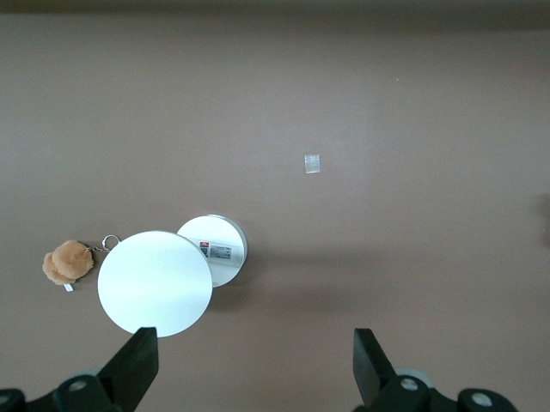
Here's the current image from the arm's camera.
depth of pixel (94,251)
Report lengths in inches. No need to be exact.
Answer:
23
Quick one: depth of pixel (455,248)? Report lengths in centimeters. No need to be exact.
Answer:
56
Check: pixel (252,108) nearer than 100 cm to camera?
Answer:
Yes.
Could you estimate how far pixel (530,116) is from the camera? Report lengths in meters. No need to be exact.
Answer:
0.54
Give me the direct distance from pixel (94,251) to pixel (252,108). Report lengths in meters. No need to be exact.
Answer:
0.37
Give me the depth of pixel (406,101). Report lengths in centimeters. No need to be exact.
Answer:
54
